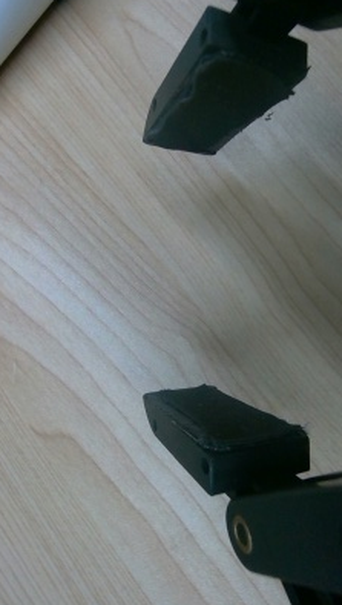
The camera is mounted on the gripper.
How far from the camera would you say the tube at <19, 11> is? roughly 11.4 centimetres
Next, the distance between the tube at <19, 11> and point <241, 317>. roughly 13.4 centimetres
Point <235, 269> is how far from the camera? roughly 11.9 centimetres
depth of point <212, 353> roughly 12.2 centimetres
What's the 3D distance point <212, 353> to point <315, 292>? roughly 4.1 centimetres
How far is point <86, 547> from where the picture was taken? roughly 13.6 centimetres
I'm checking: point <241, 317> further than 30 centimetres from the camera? no
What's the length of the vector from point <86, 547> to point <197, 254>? roughly 12.6 centimetres
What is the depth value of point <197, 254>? roughly 12.1 centimetres
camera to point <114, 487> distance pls roughly 13.3 centimetres
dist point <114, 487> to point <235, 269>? roughly 9.7 centimetres
